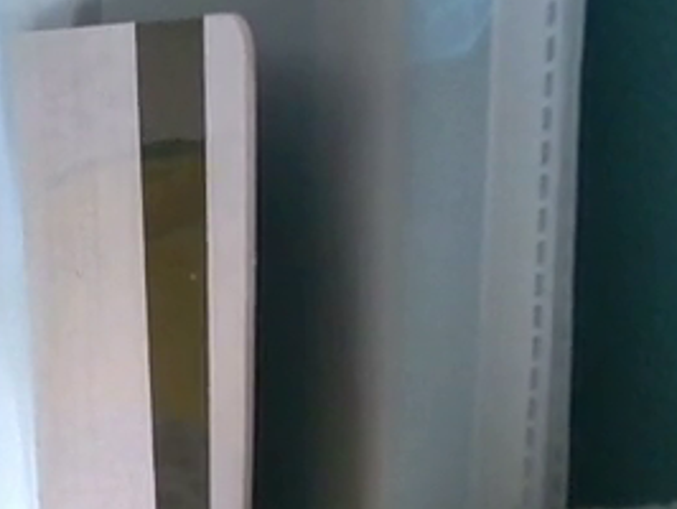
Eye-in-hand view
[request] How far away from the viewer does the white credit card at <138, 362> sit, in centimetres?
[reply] 8.5 centimetres.
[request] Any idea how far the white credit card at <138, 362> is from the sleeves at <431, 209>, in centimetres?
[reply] 2.9 centimetres.
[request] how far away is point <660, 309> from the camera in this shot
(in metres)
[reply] 0.071 metres.
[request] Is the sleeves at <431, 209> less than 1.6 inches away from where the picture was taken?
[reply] No.
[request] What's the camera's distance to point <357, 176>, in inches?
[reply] 3.1 inches.
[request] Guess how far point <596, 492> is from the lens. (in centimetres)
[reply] 7.4 centimetres.
